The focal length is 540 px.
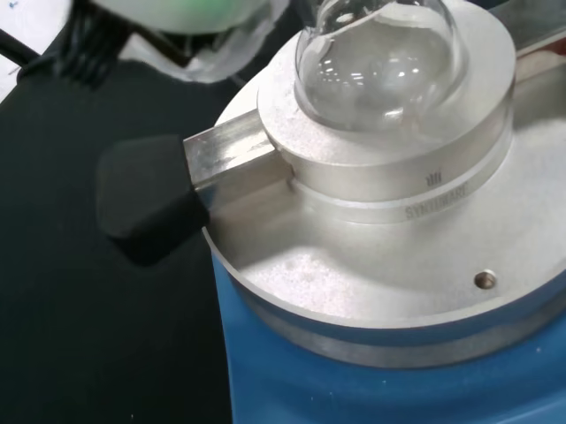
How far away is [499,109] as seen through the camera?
149 millimetres

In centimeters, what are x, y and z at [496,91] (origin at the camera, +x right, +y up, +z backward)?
(5.7, 3.3, -14.8)

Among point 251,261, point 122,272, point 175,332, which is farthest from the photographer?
point 122,272

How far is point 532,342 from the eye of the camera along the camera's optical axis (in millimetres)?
165

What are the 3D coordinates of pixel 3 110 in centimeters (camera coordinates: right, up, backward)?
(-23.3, 8.5, -45.1)

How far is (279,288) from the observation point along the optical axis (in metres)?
0.16

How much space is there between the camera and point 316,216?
0.17 metres

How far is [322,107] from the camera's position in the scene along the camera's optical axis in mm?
162

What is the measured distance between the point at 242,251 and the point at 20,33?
19.01 inches

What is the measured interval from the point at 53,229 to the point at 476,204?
27.4 centimetres

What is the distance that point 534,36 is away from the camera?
0.16 metres

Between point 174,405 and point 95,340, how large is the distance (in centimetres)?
6.3

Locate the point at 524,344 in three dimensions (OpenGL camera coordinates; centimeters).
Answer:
(7.3, -4.0, -16.5)

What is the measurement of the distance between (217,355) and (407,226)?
133mm

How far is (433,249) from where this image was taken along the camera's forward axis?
0.15 m

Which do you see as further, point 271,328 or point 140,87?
point 140,87

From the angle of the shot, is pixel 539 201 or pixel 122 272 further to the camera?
pixel 122 272

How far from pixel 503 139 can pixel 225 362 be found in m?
0.16

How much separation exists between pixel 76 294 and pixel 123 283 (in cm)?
2.9

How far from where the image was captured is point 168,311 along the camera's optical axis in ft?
0.92

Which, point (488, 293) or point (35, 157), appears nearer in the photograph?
point (488, 293)

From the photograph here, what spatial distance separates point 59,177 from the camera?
0.38 meters

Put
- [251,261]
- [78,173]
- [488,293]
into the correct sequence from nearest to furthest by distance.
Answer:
[488,293], [251,261], [78,173]
